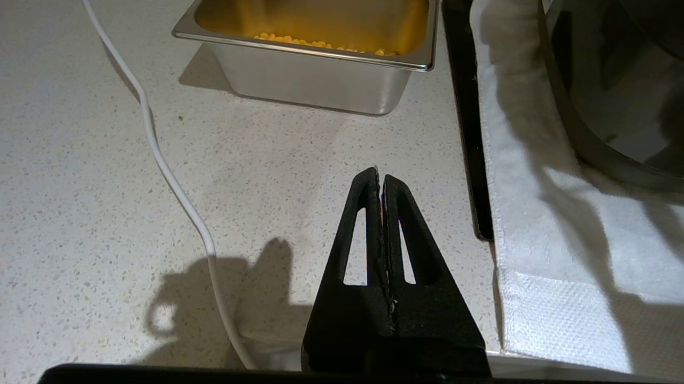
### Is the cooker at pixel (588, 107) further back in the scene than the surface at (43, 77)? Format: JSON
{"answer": false}

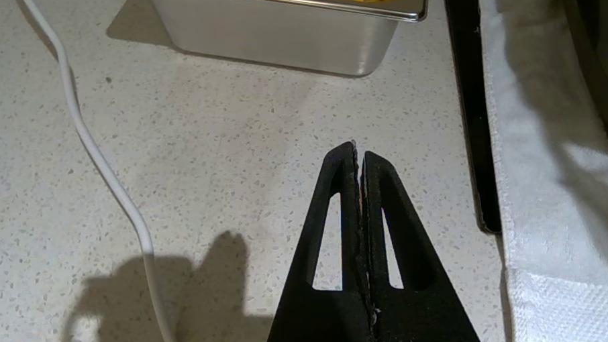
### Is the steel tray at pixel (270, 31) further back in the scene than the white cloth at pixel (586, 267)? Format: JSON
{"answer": true}

